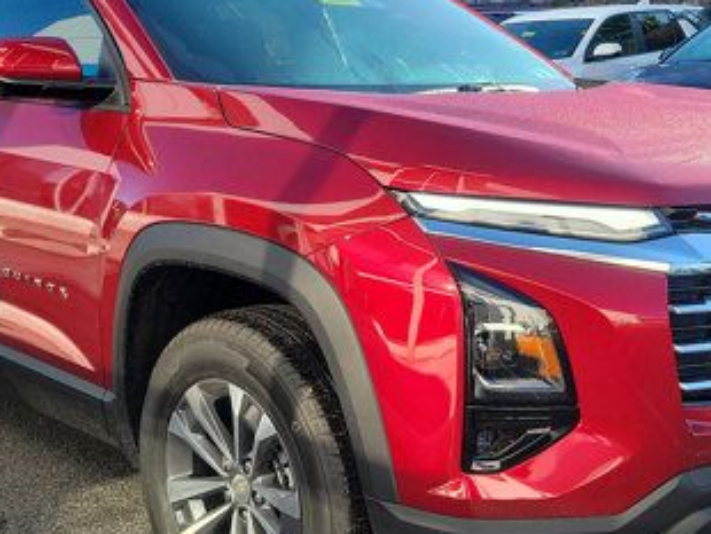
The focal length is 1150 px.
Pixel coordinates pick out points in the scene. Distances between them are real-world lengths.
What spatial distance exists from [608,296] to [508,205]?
0.27 metres

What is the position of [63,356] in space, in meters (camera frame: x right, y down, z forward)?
(-0.85, 0.26, 3.34)

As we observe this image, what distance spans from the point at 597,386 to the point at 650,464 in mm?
183

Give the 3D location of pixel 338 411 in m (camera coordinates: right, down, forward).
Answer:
(-0.04, 0.32, 2.51)

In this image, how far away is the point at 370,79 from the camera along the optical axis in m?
3.29

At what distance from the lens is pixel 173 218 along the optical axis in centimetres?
282

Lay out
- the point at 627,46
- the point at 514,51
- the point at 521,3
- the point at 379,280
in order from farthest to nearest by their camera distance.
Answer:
the point at 521,3 > the point at 627,46 > the point at 514,51 > the point at 379,280

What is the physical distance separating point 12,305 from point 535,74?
1820 millimetres

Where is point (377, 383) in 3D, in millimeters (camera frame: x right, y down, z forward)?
(45, 239, 2340)

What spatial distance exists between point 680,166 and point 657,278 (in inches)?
12.6

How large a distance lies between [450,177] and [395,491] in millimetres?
653

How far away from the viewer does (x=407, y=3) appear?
3.99 m

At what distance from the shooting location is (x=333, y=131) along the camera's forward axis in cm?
255

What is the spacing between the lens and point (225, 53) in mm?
3195

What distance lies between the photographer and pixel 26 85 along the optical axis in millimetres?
3280

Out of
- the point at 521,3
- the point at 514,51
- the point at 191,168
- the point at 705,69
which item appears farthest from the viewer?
the point at 521,3

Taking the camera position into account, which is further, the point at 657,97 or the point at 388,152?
the point at 657,97

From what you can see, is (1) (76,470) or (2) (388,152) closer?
(2) (388,152)

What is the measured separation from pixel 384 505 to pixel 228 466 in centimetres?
59

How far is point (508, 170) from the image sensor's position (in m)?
2.32

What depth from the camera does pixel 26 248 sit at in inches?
134

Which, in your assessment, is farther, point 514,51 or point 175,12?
point 514,51

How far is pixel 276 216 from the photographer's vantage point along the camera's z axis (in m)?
2.56
